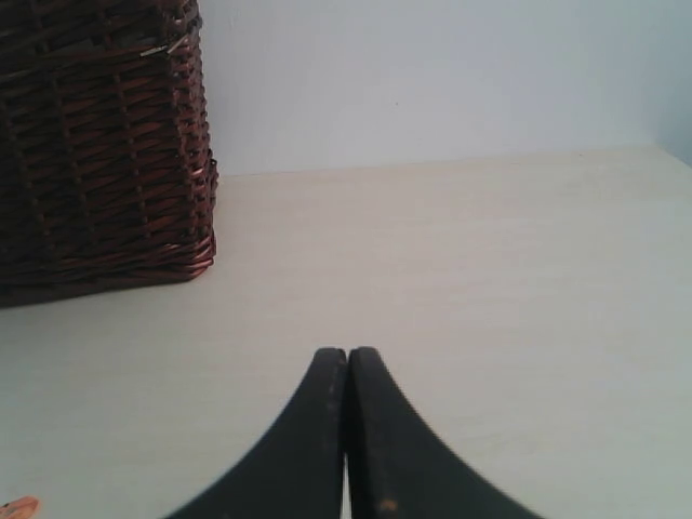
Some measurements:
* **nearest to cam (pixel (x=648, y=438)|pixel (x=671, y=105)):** pixel (x=648, y=438)
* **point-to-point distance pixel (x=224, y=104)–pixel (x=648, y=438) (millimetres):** 524
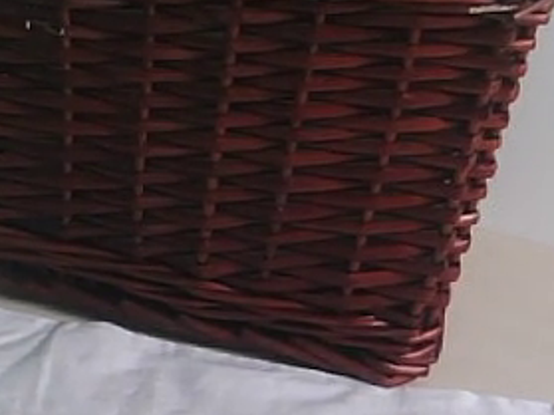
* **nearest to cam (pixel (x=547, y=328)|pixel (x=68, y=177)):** pixel (x=68, y=177)
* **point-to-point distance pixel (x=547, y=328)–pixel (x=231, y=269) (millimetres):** 203
